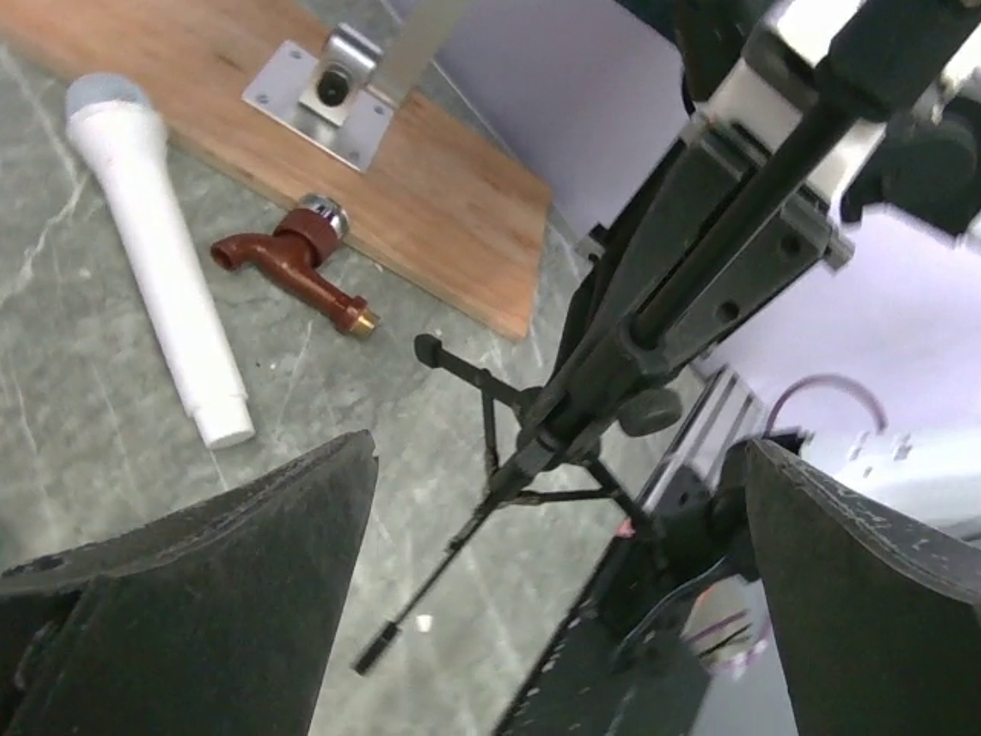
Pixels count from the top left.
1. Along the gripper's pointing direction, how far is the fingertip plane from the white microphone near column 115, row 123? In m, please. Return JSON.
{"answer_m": 0.261}
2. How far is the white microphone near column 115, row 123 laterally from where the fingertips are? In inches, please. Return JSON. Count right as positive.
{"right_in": -10.4}
